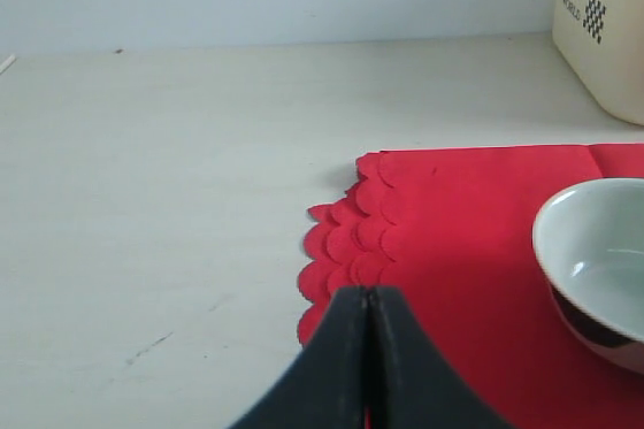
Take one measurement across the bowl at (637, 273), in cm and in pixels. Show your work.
Real span: about 10.4 cm
Edges: (634, 178), (634, 370)
Span in pixels = 370 - 178 = 192 px
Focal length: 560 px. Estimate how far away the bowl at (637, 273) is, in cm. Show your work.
Depth = focal length * real span / span in pixels = 560 * 10.4 / 192 = 30.3 cm
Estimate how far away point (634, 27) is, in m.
0.45
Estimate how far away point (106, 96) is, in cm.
57.4
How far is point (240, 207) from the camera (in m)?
0.42
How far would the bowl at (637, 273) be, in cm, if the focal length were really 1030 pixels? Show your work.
Depth = focal length * real span / span in pixels = 1030 * 10.4 / 192 = 55.8 cm
